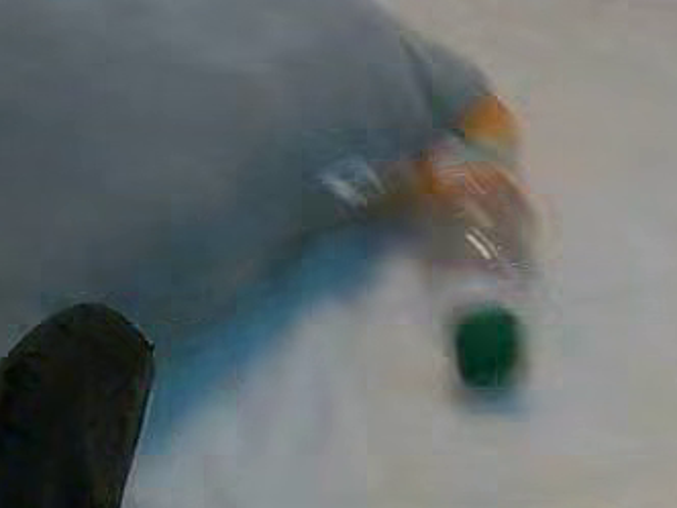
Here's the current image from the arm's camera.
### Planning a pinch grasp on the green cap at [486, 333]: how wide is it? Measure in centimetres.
2.6 cm

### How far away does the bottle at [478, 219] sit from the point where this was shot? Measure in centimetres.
39.3 cm

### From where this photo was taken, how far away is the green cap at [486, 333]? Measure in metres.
0.332 m

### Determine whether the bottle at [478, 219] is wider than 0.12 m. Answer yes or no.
No

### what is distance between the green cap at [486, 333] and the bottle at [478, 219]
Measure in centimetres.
7.9 cm

